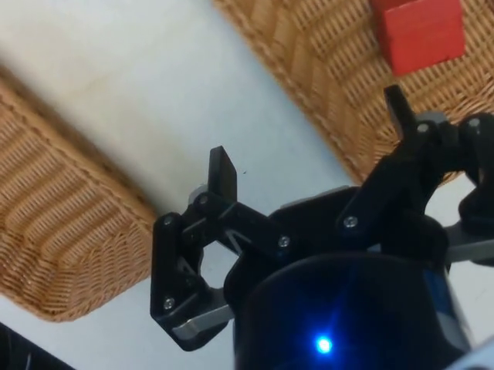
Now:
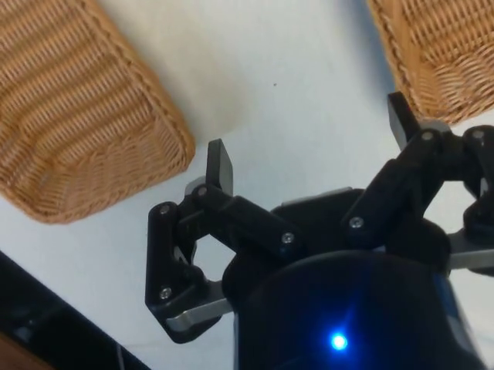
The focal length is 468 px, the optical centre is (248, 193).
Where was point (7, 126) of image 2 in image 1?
[12, 237]
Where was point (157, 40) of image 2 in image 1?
[129, 149]
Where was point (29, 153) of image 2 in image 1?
[35, 258]
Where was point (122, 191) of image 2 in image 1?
[114, 288]
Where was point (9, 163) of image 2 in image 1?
[16, 271]
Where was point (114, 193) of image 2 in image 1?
[108, 290]
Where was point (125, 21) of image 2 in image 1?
[98, 138]
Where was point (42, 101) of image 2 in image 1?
[38, 213]
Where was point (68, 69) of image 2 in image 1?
[56, 184]
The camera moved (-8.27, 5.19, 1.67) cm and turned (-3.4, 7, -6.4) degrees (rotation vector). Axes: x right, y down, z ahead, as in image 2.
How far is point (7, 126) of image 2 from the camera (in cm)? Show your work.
Match in image 1: (12, 237)
Lens distortion: small
Corrected for the turn = (12, 237) rotated by (3.4, -7, 6.4) degrees = (-66, 180)
Disparity in x = -66 - 7 = -73 px
Pixels from centre = -66 - 248 = -314 px
Depth = (focal length × move right - pixels from centre × move ahead) / disparity = (468 × (-8.27) - (-314) × 1.67) / (-73) = (-3870.36 - (-524.38)) / (-73) = -3345.98 / (-73) = 45.8 cm
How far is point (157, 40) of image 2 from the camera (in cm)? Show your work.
Match in image 1: (129, 149)
Lens distortion: small
Corrected for the turn = (129, 149) rotated by (3.4, -7, 6.4) degrees = (72, 102)
Disparity in x = 72 - 157 = -85 px
Pixels from centre = 72 - 248 = -176 px
Depth = (focal length × move right - pixels from centre × move ahead) / disparity = (468 × (-8.27) - (-176) × 1.67) / (-85) = (-3870.36 - (-293.92)) / (-85) = -3576.44 / (-85) = 42.1 cm
